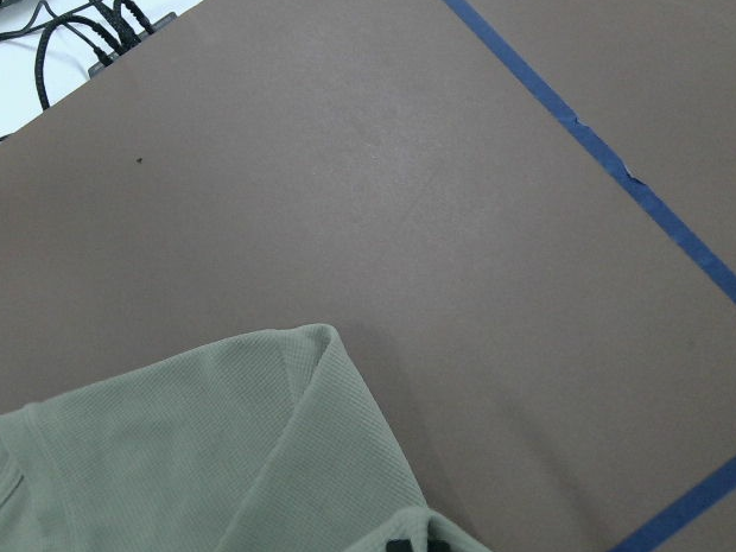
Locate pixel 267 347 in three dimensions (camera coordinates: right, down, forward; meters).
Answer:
(-0.052, 0.037, 0.286)

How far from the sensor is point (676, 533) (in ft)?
0.777

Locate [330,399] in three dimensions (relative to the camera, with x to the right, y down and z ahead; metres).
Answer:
(-0.019, 0.062, 0.274)

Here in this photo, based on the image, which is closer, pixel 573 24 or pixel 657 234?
pixel 657 234

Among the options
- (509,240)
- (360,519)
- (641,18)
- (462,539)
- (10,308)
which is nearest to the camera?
(462,539)

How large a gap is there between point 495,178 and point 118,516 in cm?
26.5

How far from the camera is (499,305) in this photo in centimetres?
27.9

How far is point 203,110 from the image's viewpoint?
0.346 metres

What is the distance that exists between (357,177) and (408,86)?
2.54 inches

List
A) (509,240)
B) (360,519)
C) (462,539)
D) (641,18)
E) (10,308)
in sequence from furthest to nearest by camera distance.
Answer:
(10,308), (641,18), (509,240), (360,519), (462,539)

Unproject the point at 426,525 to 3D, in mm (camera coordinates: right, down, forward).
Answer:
(19, 81, 177)

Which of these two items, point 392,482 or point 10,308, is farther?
point 10,308

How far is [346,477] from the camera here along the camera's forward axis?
26.3cm

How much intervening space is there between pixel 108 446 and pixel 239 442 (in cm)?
7.4

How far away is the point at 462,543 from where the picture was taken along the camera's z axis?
7.33 inches

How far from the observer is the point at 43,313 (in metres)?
0.324

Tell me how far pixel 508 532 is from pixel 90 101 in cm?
35.9

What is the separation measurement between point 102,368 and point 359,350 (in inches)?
5.75

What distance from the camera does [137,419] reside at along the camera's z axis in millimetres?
294

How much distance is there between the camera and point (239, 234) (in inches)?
12.44

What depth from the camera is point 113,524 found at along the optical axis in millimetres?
280

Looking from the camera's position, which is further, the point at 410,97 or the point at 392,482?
the point at 410,97

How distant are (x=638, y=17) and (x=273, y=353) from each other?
277 millimetres
